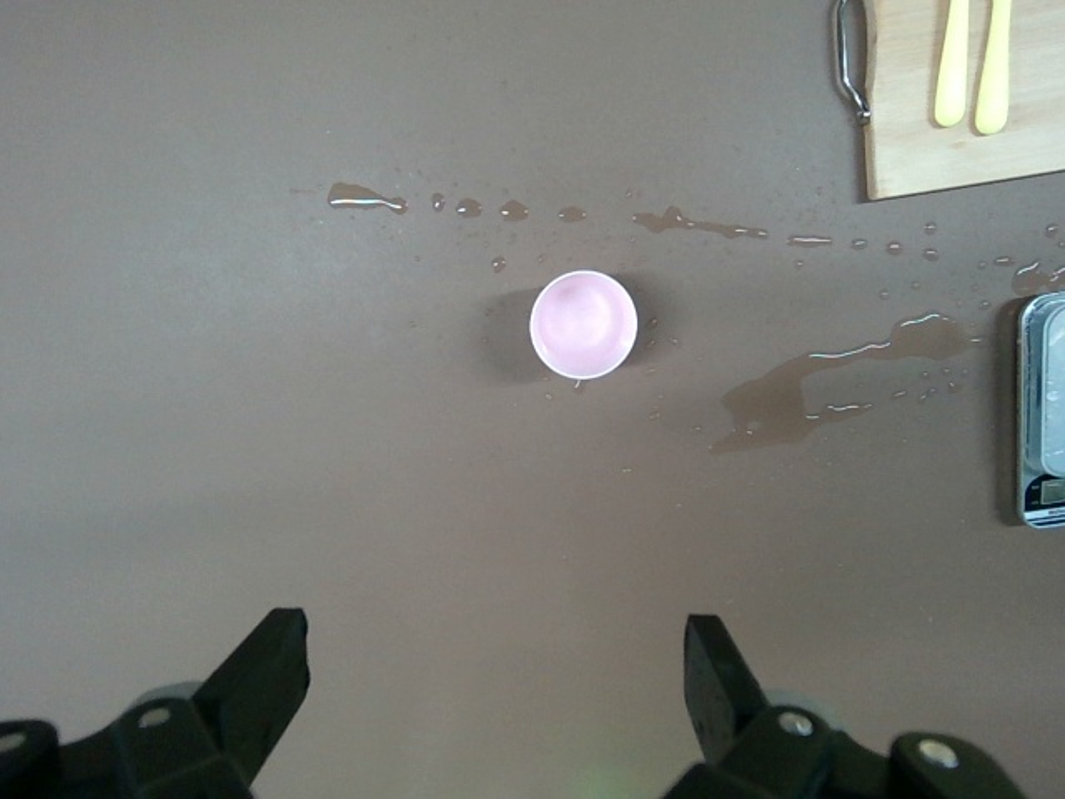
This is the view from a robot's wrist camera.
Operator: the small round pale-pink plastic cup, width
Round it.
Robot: about 8 cm
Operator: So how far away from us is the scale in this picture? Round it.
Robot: about 51 cm
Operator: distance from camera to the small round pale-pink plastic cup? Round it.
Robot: about 53 cm
